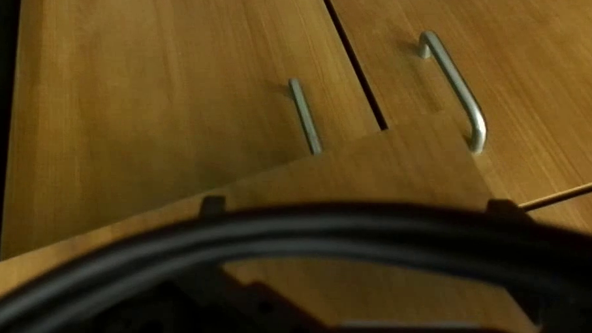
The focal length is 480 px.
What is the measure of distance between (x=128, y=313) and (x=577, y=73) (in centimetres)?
35.9

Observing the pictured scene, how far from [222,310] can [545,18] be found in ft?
1.272

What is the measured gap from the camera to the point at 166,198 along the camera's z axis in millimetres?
398

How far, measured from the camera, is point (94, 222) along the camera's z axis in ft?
1.322

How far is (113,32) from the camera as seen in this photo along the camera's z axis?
0.523 m

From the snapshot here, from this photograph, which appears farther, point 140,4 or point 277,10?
point 140,4

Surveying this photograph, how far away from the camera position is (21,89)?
1.676 ft

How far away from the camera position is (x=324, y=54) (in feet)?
1.418

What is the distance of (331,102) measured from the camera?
0.403 metres

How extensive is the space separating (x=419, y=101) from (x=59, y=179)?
32.8 cm

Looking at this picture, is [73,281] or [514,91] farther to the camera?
[514,91]

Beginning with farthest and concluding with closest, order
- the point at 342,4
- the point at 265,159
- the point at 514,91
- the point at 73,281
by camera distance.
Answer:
the point at 342,4, the point at 265,159, the point at 514,91, the point at 73,281

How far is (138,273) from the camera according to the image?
0.096m

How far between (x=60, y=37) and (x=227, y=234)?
0.538m

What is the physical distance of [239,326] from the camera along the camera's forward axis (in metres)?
0.087

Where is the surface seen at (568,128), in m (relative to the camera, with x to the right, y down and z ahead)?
(0.183, -0.026, 0.335)

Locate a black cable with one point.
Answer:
[339, 237]

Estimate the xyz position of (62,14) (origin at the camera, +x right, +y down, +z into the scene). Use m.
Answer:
(-0.283, -0.185, 0.564)
